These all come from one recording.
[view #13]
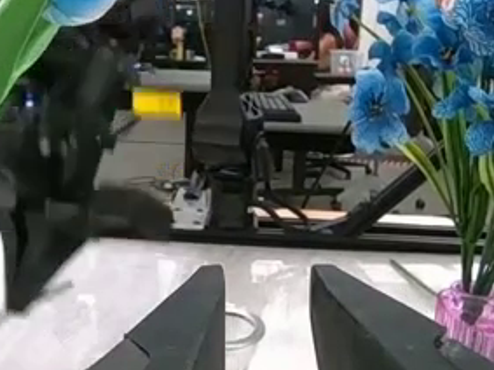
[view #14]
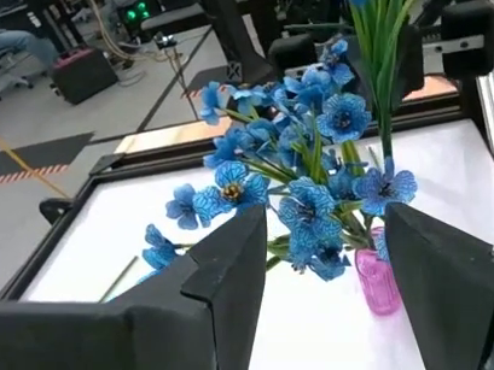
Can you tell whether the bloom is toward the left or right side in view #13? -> right
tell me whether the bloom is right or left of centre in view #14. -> right
